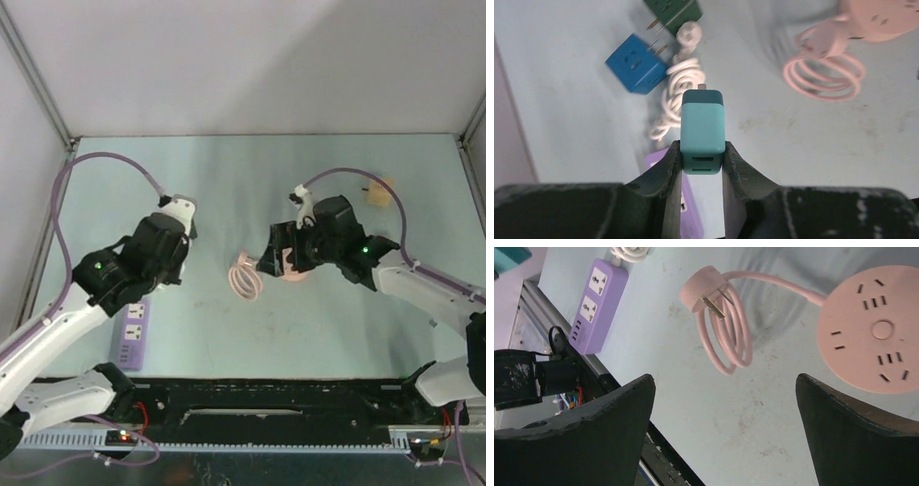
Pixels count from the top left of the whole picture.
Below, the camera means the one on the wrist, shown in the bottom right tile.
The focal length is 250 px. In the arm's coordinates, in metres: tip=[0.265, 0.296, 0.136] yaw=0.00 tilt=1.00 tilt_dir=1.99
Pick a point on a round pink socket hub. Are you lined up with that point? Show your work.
Round pink socket hub: pixel (889, 329)
Going straight down, the gripper lands at: (792, 365)
Error right in the image ~ 0.086 m
Error up in the image ~ 0.033 m
Image right, in the arm's axes = (cos(yaw), sin(yaw)) = (cos(0.00), sin(0.00)) = (1.000, 0.000)
Image up, in the arm's axes = (-sin(yaw), cos(yaw)) = (0.000, 1.000)
Move = error right * image right + error up * image up = 0.086 * (1.000, 0.000) + 0.033 * (0.000, 1.000) = (0.086, 0.033) m
New position = tip + move = (0.265, 0.296) + (0.086, 0.033) = (0.351, 0.329) m
Length of the move = sqrt(0.086**2 + 0.033**2) = 0.092 m
Lined up (within 0.02 m)? 0.092 >= 0.02, so no
